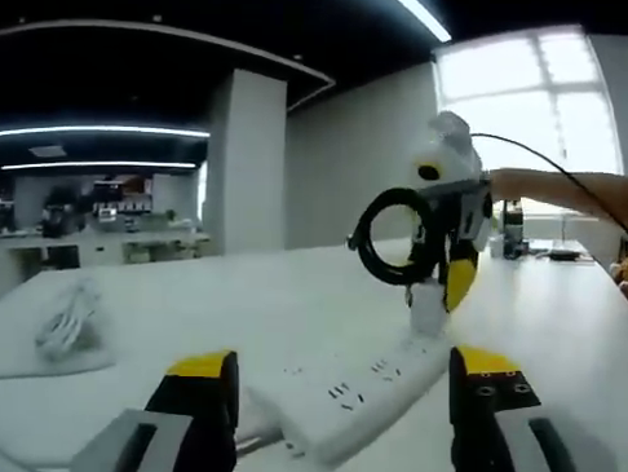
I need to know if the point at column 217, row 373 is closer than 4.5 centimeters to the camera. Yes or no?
no
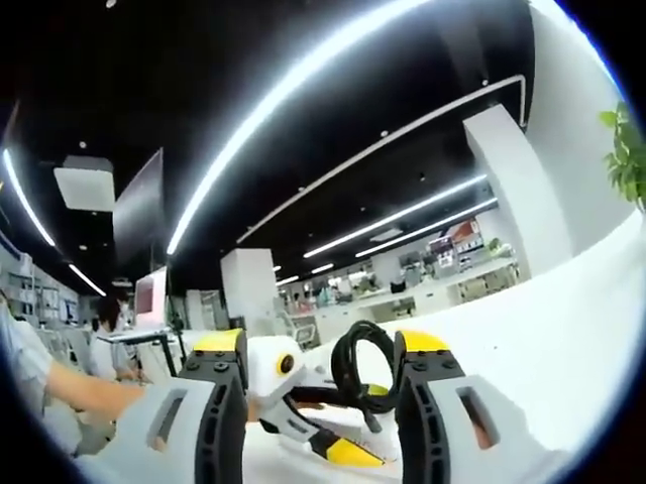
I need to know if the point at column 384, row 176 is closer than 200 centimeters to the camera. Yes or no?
no
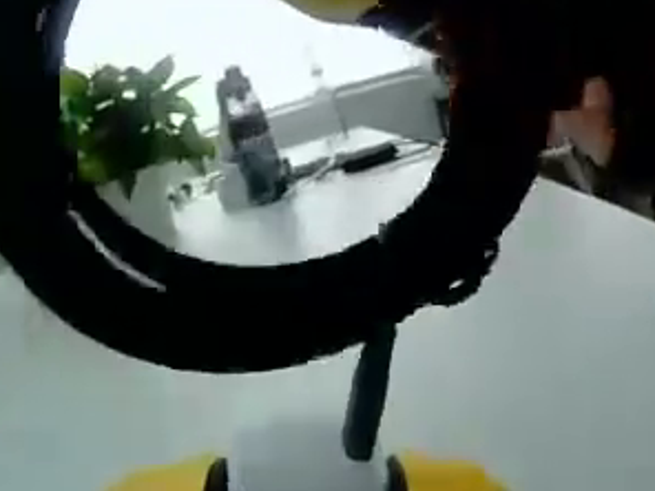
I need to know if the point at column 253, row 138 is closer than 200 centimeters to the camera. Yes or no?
yes
